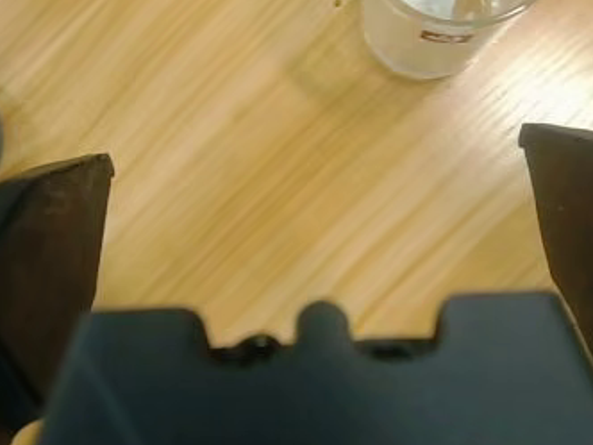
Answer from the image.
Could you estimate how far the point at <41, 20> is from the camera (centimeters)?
27.2cm, roughly.

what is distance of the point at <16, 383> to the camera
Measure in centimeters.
Approximately 8.6cm.

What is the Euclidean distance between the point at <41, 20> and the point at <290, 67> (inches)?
Somewhere around 5.1in.

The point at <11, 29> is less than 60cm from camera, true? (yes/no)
Yes.

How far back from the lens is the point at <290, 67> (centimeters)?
26.1cm from the camera.

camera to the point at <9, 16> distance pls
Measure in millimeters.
Estimated at 274mm.

